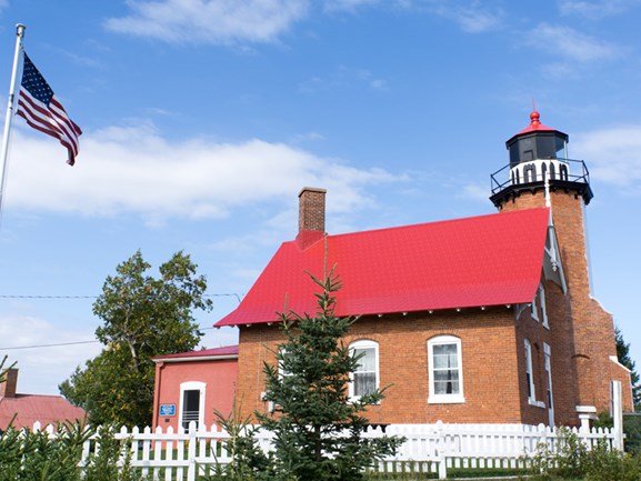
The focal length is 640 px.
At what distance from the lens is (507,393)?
63.0 ft

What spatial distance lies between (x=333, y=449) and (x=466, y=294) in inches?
521

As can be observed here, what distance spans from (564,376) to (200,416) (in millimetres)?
14428

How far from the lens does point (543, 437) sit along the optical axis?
51.2 ft

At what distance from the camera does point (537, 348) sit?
22.7 metres

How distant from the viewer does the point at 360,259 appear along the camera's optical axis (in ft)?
79.6

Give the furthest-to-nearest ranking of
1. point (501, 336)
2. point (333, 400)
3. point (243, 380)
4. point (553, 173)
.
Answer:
point (553, 173), point (243, 380), point (501, 336), point (333, 400)

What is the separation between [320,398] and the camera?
7.93 m

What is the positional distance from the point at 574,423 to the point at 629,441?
2.46 meters

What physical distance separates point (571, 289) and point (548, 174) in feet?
16.3

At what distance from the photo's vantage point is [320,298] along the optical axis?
8.42 m

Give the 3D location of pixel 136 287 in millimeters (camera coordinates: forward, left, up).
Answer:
(34867, 10093, -2556)

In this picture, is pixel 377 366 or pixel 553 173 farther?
pixel 553 173

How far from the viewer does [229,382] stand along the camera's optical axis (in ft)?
81.3

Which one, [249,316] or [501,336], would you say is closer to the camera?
[501,336]

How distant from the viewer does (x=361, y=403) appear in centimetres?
781

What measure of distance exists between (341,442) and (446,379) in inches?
511

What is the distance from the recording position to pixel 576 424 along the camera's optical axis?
2527 centimetres

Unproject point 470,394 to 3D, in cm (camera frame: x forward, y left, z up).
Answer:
(1967, -458, -472)

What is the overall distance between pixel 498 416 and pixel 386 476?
6778 mm

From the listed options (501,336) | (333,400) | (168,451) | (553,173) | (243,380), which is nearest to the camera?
(333,400)

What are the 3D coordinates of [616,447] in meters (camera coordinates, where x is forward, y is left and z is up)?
(17.29, -7.89, -5.52)
